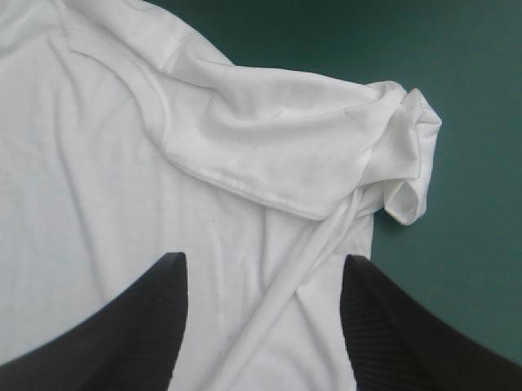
the T-shirt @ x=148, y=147 sideways distance from gripper: Left 105 mm.
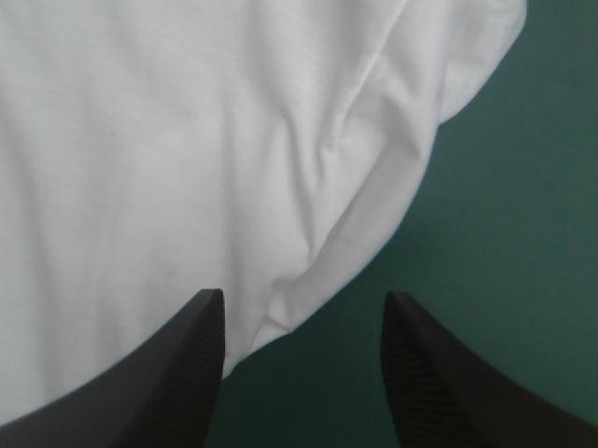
the T-shirt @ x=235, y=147 sideways distance from gripper: Left 26 mm.
